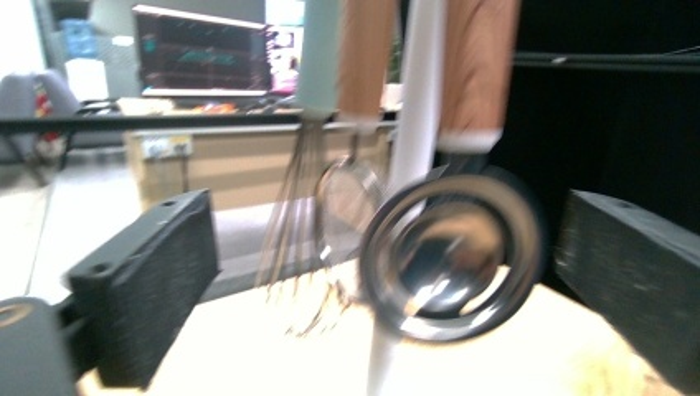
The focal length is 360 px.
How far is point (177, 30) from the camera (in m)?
1.551
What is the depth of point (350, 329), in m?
0.458
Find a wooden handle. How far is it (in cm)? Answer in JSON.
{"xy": [368, 17], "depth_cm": 16.2}
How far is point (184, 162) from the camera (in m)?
1.418
